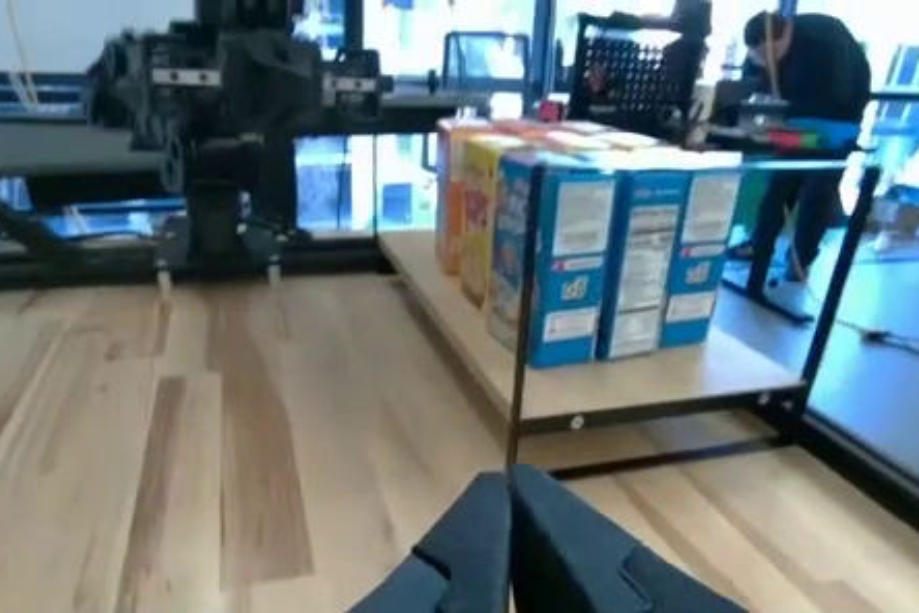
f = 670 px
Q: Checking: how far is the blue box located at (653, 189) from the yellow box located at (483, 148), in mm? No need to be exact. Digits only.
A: 130
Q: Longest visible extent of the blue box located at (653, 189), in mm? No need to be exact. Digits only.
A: 118
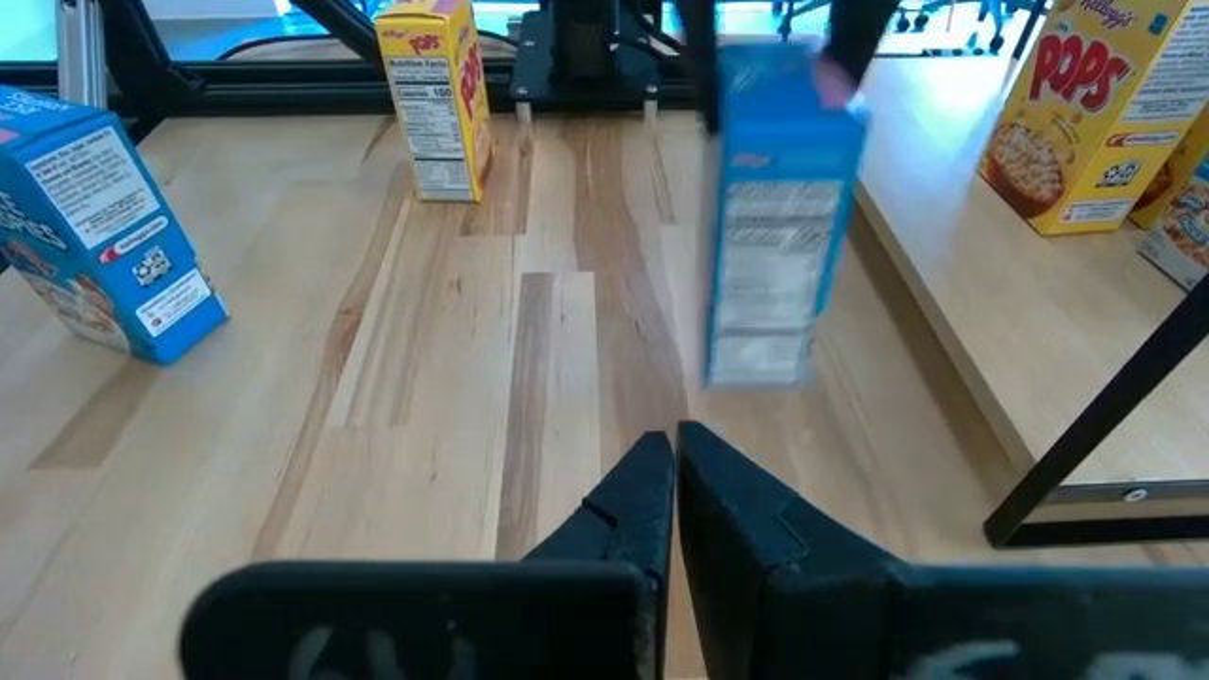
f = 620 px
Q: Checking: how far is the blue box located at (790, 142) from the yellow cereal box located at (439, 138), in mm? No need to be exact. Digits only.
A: 276
